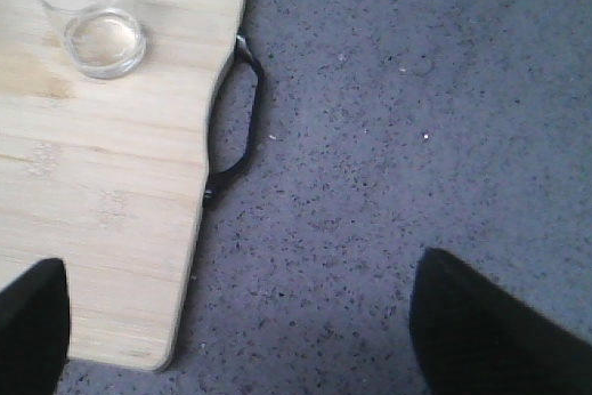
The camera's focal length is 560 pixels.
### Lateral offset, tool tip to the black handle located at (241, 120), in millimeters?
1 to the left

### After going 160 mm forward, am I still short of the black handle located at (241, 120)?
yes

